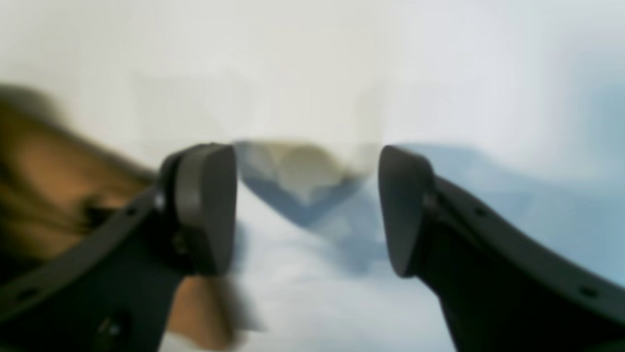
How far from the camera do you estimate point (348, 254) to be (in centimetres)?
17.7

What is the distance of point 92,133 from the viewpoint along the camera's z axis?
0.122 meters

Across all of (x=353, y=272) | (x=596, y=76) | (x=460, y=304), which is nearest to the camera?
(x=460, y=304)

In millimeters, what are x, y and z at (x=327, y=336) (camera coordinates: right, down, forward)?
(12, 128, 247)

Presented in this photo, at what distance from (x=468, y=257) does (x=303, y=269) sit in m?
0.128

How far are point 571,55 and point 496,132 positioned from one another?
0.032m

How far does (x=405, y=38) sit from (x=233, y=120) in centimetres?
6.6

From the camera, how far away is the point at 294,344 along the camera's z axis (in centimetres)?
25.7

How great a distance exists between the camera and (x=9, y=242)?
0.131 m

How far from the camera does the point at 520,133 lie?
0.405 ft

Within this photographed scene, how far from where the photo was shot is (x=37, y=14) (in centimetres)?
9.3

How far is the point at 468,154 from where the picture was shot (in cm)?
13.0

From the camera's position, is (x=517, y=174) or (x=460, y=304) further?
(x=517, y=174)

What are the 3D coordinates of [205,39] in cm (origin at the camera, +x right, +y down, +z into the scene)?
(-3.4, -4.3, 9.9)

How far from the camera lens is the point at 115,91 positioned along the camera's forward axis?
111 mm

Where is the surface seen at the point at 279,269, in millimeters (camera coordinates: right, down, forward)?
(-20, 56, 187)

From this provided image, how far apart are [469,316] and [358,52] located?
0.265 ft

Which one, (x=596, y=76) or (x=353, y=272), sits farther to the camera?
(x=353, y=272)

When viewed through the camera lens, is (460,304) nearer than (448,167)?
Yes

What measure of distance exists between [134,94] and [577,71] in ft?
0.499

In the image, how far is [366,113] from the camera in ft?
0.384

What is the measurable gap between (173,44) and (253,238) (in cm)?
10.2

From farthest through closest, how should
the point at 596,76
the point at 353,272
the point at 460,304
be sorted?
the point at 353,272, the point at 596,76, the point at 460,304
